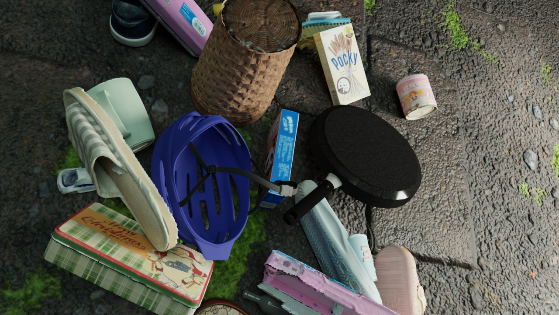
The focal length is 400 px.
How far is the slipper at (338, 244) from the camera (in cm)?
65.4
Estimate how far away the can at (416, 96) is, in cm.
83.6
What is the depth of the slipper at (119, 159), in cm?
55.3
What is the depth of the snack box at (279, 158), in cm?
67.9
